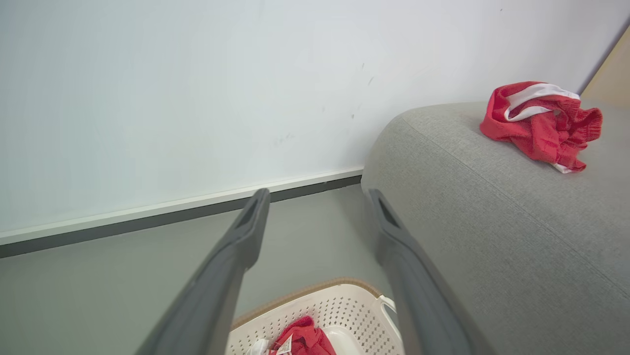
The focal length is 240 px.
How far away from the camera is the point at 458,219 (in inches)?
15.28

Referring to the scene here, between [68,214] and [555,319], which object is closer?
[555,319]

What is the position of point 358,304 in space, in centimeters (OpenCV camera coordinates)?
(7.3, 20.6, 41.4)

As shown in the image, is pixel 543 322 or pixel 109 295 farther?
pixel 109 295

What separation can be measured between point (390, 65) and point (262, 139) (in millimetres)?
361

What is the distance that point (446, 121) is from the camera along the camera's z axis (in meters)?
0.467

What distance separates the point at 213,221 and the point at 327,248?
0.305 metres

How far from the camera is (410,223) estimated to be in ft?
1.568

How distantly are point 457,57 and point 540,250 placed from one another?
571 mm

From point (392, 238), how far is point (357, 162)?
2.215 feet

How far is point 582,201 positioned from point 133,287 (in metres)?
0.784

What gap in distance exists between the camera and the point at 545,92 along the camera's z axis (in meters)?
0.355

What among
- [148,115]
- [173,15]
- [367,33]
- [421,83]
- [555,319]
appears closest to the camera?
[555,319]

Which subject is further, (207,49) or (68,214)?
(68,214)

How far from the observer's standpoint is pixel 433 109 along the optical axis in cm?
51.0

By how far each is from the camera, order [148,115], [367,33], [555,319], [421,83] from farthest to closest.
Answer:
[421,83] > [367,33] > [148,115] > [555,319]

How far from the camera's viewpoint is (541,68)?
0.833 meters

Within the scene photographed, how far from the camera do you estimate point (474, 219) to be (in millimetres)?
369

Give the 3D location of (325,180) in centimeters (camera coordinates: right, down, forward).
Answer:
(2.6, -2.1, 71.4)

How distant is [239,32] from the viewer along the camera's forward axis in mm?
411

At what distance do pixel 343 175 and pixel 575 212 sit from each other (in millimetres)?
513

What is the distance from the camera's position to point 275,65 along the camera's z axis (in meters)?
0.469

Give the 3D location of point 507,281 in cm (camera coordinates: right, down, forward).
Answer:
(27.4, 13.5, 33.0)
